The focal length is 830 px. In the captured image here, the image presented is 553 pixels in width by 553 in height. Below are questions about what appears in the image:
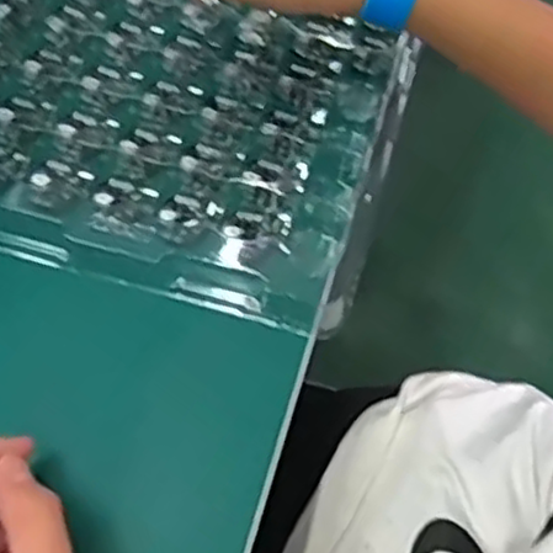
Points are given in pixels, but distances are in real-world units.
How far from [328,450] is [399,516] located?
0.06m

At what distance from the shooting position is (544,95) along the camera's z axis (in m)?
0.36

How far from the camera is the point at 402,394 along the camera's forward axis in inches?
19.05

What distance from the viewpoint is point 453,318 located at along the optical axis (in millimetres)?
1158

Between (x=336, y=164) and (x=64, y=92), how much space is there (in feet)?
0.45

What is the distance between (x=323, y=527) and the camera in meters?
0.48

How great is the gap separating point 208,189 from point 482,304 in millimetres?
812

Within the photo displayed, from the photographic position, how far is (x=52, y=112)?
1.337 feet

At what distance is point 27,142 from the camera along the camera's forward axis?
0.40 metres

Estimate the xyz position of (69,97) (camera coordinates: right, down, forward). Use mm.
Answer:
(-101, -89, 410)

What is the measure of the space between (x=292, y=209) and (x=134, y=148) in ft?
0.28

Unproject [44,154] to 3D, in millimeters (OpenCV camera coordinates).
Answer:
(-111, -59, 404)

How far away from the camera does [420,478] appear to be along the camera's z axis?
0.45 meters

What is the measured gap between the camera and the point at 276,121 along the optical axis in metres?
0.42

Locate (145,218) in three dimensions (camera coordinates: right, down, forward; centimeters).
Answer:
(-6.0, -2.8, 39.3)

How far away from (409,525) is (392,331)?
2.123ft

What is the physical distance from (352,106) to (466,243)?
713mm

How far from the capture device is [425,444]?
1.490ft
